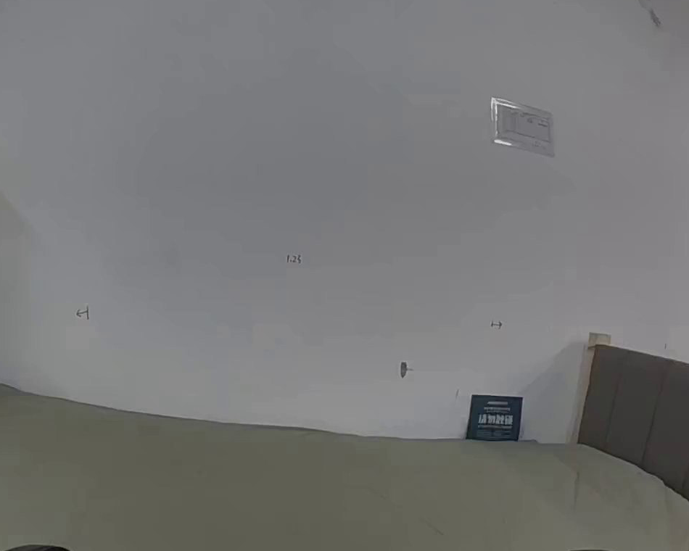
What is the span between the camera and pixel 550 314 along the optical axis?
117.4 cm

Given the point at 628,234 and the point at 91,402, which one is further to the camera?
the point at 628,234

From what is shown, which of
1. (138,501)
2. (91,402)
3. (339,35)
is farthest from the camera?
(339,35)

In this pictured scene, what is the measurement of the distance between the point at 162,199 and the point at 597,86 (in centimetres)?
150.8

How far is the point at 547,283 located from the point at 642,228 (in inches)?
18.68

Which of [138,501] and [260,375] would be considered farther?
[260,375]

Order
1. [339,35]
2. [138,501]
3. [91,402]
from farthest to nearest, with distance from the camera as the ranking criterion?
[339,35] → [91,402] → [138,501]

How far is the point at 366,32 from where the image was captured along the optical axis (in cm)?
119.2

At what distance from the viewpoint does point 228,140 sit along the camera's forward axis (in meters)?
1.147

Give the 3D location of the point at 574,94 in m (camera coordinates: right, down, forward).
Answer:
(0.788, -0.656, 1.228)

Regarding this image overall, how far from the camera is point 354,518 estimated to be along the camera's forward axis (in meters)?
0.588

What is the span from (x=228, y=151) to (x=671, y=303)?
5.197 ft

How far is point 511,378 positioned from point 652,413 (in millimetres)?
447

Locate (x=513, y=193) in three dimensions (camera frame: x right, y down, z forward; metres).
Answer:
(0.510, -0.261, 1.191)

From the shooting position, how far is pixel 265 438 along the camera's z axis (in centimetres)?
92.0

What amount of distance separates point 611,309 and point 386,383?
2.604 feet

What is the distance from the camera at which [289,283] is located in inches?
44.56

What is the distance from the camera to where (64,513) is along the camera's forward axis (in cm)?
44.9

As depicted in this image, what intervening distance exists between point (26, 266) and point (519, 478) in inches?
60.39

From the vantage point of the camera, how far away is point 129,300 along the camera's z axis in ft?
3.607

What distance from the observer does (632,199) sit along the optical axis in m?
1.222

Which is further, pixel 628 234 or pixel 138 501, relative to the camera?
pixel 628 234

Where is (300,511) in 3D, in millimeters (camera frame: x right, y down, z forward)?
(-69, 382, 591)
